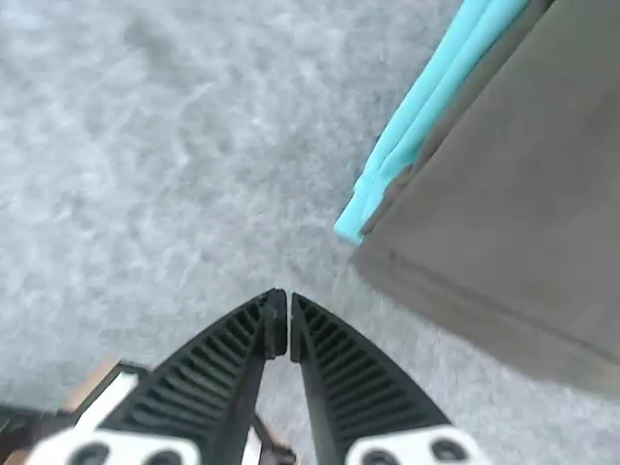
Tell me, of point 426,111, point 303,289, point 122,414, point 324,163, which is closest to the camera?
point 122,414

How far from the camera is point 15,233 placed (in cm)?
21.1

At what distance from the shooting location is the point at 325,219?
20.3cm

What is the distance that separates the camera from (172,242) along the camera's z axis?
0.692 feet

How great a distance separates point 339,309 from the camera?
0.227 meters

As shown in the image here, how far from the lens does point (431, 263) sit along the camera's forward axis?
0.159 metres

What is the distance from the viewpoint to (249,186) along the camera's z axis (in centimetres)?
19.6

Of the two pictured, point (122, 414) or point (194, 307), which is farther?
point (194, 307)

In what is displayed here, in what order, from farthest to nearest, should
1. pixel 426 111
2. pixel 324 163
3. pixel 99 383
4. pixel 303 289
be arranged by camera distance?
pixel 99 383 → pixel 303 289 → pixel 324 163 → pixel 426 111

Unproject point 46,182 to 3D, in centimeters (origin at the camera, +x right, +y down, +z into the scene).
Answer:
(-12.4, -2.3, 19.8)

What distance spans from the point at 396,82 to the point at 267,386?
178 millimetres

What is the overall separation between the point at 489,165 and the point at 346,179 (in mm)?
65

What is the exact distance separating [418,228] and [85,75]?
145 mm

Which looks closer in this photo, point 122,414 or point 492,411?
point 122,414

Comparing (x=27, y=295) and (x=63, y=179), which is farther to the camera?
(x=27, y=295)

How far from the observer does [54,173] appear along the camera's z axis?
0.196 metres

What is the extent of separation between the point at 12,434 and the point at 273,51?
27.5cm

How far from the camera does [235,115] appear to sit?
182 mm

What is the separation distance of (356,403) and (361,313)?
140mm

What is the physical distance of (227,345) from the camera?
0.109 meters

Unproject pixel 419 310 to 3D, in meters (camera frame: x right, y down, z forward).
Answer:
(0.038, 0.030, 0.167)

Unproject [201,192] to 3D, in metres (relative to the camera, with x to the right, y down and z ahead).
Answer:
(-0.054, -0.018, 0.198)

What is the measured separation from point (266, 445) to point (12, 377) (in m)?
0.156
